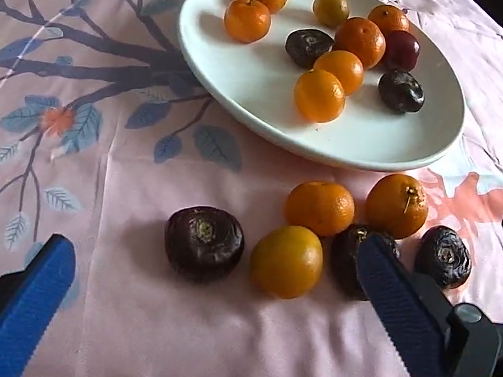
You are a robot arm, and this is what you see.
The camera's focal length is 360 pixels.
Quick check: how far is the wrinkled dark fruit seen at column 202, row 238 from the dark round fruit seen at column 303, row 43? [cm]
They're about 18.1 cm apart.
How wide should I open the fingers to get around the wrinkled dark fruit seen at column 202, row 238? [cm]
3.9 cm or so.
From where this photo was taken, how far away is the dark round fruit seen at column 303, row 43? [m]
That's 0.281 m.
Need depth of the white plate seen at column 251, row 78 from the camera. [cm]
It's 27.2 cm away.
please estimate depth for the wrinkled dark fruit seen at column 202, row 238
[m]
It's 0.175 m away.
